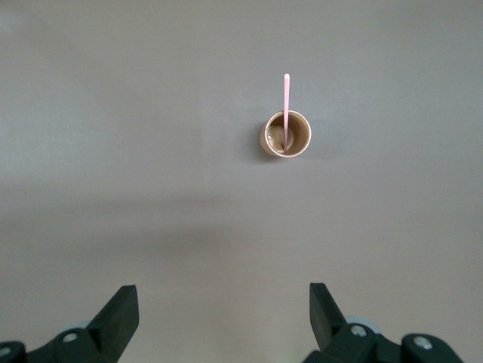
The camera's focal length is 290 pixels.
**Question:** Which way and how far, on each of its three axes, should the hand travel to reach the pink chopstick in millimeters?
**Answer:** Roughly 83mm to the right, 190mm up and 310mm forward.

